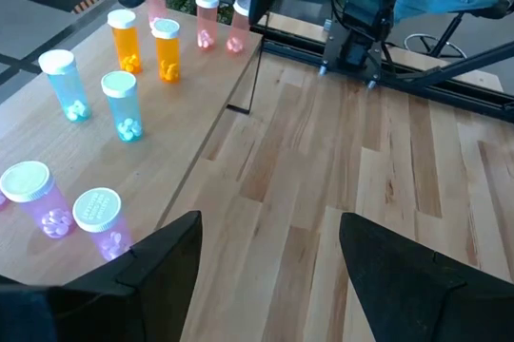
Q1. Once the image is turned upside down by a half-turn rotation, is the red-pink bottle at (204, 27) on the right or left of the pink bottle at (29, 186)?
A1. Left

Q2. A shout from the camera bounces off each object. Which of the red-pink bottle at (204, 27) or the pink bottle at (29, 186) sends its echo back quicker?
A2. The pink bottle

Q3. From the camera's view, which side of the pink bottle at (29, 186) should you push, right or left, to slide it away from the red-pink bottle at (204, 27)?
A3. Right

